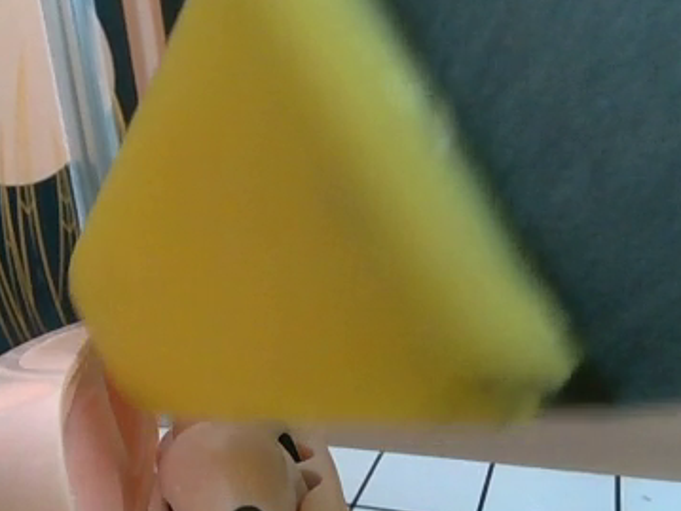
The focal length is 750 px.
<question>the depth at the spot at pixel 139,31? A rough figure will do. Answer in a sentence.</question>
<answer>I'd say 30 inches.</answer>
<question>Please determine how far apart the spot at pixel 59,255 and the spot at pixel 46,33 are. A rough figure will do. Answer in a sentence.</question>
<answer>I get 9 inches.</answer>
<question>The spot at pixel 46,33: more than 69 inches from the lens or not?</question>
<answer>No</answer>
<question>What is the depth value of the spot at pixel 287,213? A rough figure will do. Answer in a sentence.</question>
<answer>The spot at pixel 287,213 sits about 2 inches away.</answer>
